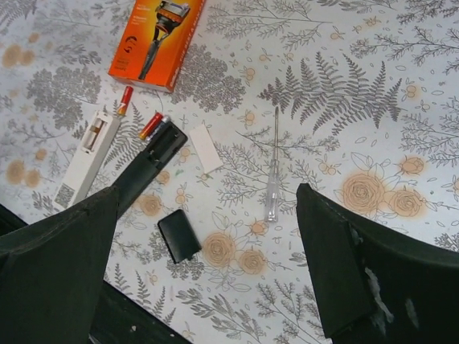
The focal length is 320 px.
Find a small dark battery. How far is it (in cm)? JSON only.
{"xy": [179, 235], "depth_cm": 38.4}
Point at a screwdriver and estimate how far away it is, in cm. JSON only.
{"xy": [272, 194], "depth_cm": 36.3}
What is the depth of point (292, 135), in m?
0.369
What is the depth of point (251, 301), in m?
0.347
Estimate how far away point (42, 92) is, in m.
0.518
